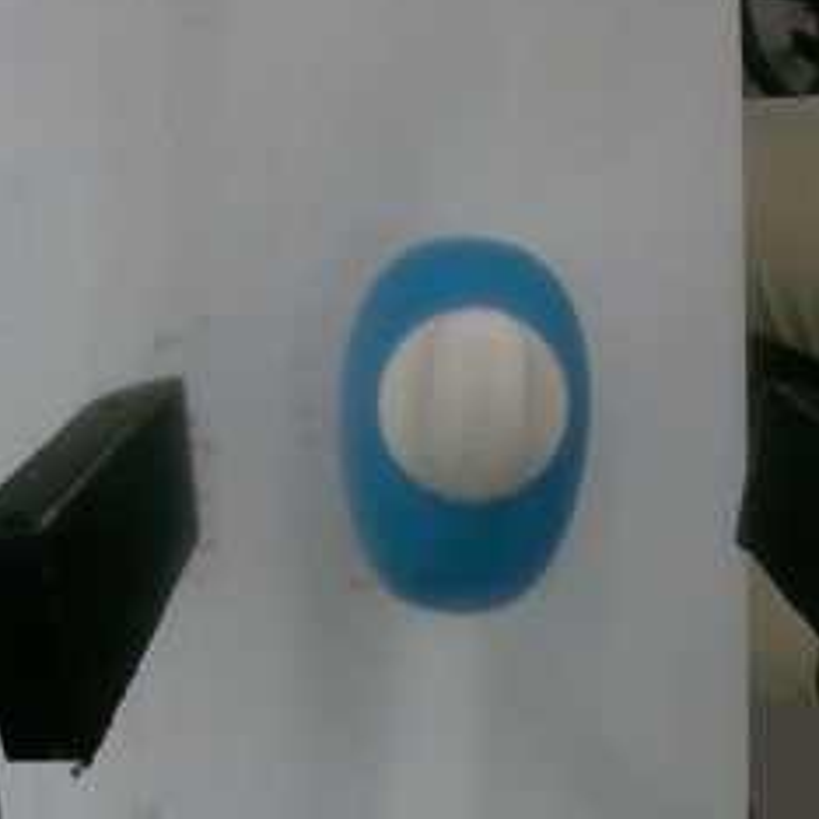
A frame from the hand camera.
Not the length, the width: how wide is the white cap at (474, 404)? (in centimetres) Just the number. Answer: 3.3
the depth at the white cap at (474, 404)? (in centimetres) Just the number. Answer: 12.4
